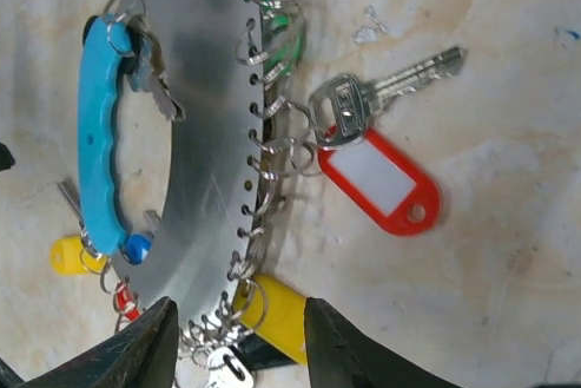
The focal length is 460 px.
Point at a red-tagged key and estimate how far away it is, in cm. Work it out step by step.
Position in the image: (375, 173)
Endpoints: (347, 146), (430, 227)
Size in pixels = sqrt((430 - 347)^2 + (227 - 146)^2) = 116 px
Real size ≈ 3.9 cm
Depth = focal length * real size / size in pixels = 460 * 3.9 / 116 = 15.5 cm
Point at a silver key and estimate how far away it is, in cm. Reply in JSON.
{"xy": [230, 381], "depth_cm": 21.3}
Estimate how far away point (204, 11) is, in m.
0.18
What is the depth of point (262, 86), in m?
0.17
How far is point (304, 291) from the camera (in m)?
0.18
